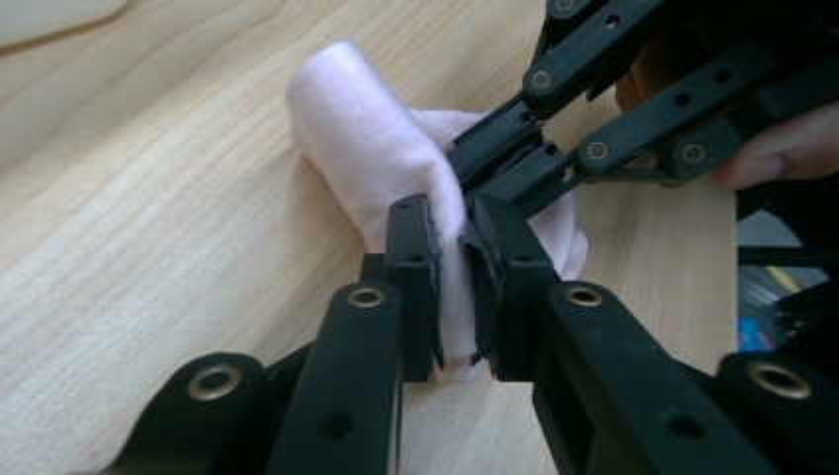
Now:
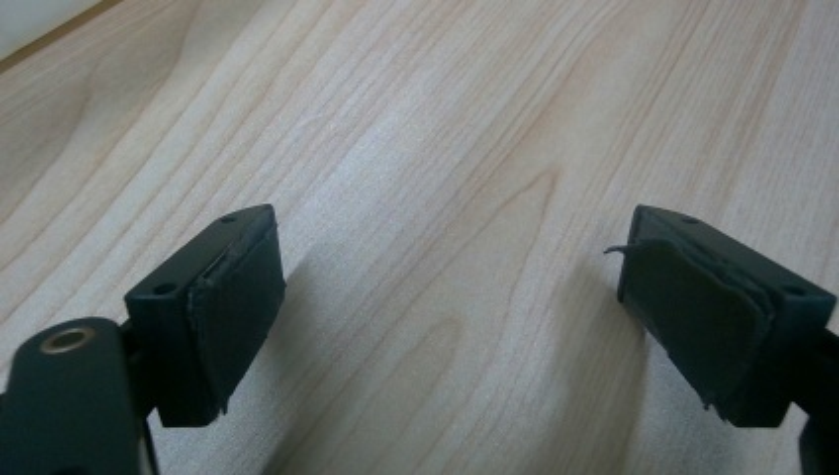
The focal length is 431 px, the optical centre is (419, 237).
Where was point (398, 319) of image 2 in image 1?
out of view
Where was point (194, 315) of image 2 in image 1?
on the gripper
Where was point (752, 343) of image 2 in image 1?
on the gripper
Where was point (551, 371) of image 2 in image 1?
out of view
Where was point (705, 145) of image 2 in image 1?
out of view
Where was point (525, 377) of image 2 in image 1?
out of view
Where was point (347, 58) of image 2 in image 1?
out of view
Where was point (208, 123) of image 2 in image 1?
out of view
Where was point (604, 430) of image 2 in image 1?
out of view
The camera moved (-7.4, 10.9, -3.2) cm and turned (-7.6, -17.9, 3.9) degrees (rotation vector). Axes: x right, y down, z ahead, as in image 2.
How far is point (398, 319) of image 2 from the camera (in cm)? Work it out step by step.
Match in image 1: out of view, so can't triangulate
Depth ≈ 9.8 cm
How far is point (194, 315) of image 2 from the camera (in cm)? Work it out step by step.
Match in image 1: it moves with the camera, so can't triangulate
Depth ≈ 6.1 cm
